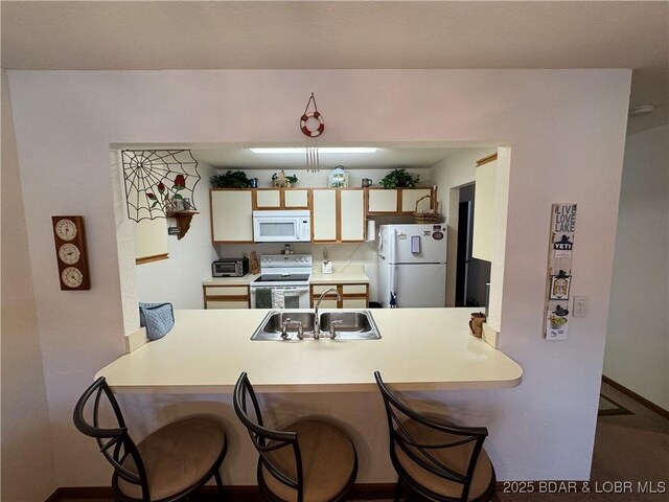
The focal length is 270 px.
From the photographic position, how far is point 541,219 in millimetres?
1349

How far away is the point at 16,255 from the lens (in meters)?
1.28

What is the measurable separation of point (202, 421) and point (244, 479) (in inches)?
18.9

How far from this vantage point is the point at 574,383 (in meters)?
1.46

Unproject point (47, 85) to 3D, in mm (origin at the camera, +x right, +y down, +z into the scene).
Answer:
(-1356, -783, 1262)

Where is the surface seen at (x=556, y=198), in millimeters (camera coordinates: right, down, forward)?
(1110, -264, 1334)

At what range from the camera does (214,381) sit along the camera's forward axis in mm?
1134

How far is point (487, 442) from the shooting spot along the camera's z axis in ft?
4.92

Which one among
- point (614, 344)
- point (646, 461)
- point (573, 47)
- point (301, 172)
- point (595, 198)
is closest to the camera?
point (573, 47)

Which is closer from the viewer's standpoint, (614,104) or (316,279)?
(614,104)

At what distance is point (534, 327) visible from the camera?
142cm

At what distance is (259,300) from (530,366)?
2591 mm

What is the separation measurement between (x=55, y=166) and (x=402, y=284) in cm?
290

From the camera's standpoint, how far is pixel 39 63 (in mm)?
1193

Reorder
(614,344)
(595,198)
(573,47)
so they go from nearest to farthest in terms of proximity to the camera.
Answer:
(573,47) → (595,198) → (614,344)

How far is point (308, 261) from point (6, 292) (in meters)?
2.70

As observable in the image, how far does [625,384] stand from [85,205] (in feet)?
13.9

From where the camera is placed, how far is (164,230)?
7.06 ft

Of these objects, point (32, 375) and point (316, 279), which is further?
point (316, 279)

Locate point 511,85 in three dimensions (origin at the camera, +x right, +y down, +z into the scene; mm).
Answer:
(851, -796, 1282)

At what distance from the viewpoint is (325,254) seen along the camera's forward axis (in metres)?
3.81

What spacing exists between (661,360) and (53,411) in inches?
164

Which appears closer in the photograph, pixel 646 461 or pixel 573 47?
pixel 573 47
